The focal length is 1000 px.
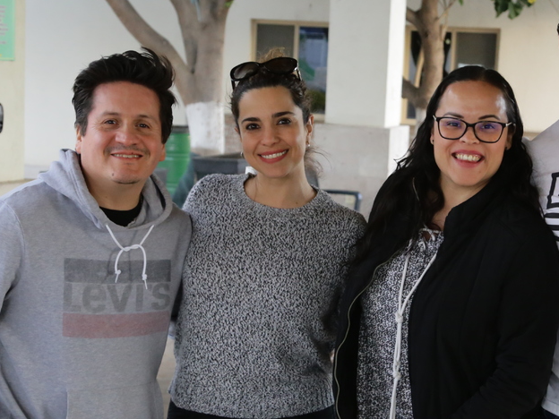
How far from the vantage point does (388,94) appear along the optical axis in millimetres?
8382

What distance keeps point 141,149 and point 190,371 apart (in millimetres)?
575

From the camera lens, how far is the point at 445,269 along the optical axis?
2.26m

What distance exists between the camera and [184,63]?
1204cm

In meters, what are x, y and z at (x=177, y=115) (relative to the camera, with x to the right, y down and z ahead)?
(-1.72, -1.60, 17.38)

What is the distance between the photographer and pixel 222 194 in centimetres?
268

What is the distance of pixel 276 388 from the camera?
99.1 inches

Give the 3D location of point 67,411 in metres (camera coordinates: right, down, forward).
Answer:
(-0.50, 0.48, 2.40)

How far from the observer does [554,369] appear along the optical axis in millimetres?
2343

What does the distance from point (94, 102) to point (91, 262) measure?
15.2 inches

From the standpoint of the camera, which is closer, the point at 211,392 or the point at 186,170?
the point at 211,392

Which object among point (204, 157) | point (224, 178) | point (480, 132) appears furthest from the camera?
point (204, 157)

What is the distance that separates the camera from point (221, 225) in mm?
2598

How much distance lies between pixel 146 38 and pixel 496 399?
9835 mm

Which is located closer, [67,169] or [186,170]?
[67,169]

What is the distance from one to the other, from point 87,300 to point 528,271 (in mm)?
1025

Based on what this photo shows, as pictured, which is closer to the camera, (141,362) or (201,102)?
(141,362)

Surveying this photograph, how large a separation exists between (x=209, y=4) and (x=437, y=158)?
337 inches

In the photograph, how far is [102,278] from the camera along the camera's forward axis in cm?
241

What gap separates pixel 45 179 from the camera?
2468 millimetres

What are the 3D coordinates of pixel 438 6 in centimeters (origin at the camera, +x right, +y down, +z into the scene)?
(212, -270, 1341)

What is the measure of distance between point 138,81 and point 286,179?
0.45 meters

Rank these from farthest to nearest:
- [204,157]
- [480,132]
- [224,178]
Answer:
[204,157] > [224,178] > [480,132]
